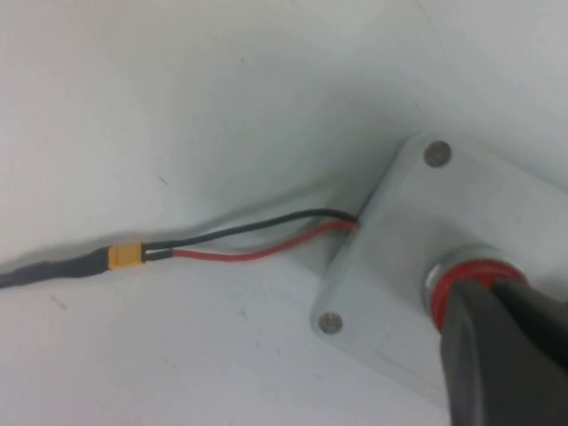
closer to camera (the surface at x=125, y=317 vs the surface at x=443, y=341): The surface at x=443, y=341.
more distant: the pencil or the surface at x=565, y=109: Not in this picture.
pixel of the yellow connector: x=127, y=256
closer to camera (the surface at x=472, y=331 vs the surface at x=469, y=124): The surface at x=472, y=331.
